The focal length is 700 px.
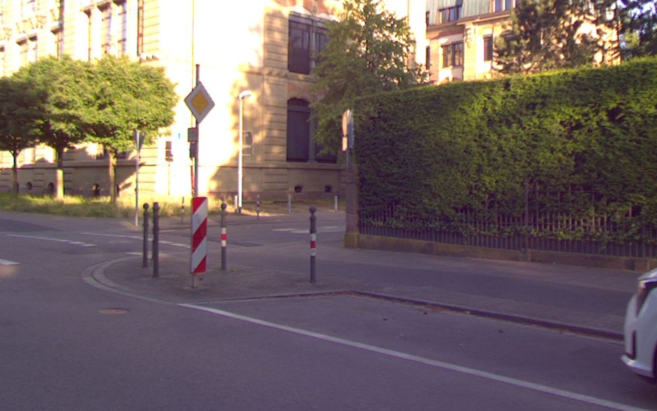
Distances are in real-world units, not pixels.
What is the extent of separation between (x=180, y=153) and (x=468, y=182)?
23356 millimetres

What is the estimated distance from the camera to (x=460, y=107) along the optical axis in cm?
1285

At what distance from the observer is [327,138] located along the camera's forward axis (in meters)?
34.5

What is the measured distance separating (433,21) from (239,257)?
6154cm

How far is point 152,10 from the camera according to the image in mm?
33307

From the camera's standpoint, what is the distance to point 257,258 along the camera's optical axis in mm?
11202

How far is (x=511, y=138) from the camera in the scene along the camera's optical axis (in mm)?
12108

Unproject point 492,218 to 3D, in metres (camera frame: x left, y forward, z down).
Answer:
(-2.99, 12.48, 0.23)

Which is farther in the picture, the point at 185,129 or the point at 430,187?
the point at 185,129

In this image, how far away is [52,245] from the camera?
13.9 meters

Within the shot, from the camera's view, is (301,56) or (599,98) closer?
(599,98)

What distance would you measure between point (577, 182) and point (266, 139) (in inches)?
1072

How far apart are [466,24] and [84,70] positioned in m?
47.8

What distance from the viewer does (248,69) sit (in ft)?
120

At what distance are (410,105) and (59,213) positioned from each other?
50.5 ft

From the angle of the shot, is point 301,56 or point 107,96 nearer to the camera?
point 107,96

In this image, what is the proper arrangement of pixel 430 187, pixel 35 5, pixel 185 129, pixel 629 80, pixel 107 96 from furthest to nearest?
pixel 35 5 → pixel 185 129 → pixel 107 96 → pixel 430 187 → pixel 629 80

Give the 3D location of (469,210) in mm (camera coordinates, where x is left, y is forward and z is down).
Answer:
(-2637, 12835, 86)

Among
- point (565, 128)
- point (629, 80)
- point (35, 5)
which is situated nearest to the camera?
point (629, 80)

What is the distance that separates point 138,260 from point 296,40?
29.6 meters

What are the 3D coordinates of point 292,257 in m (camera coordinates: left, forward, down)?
(0.57, 11.53, 0.82)

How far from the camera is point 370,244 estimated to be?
13.9 metres

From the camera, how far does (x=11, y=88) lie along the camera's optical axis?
92.7ft
